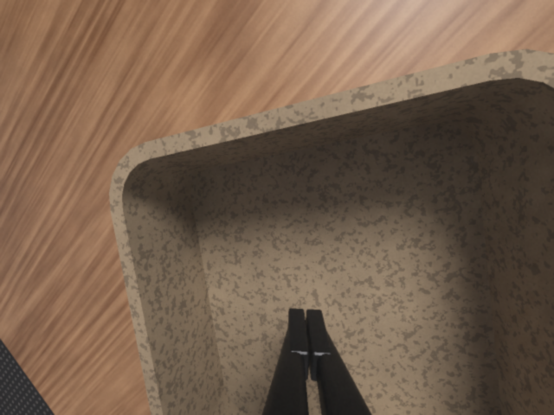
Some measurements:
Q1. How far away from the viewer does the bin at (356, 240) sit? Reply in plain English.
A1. It's roughly 4.8 in from the lens.

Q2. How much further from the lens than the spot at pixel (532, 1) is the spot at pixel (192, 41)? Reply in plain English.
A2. by 1.6 in

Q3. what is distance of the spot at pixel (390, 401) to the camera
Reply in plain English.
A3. Maybe 4.9 in.

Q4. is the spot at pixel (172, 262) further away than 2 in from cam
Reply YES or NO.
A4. YES

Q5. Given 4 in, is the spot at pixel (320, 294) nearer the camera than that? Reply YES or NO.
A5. NO

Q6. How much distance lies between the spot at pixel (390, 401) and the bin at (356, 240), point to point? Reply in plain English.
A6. My estimate is 3.5 in.

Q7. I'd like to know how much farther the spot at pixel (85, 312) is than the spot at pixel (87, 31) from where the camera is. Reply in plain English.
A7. The spot at pixel (85, 312) is 1.1 in farther back.

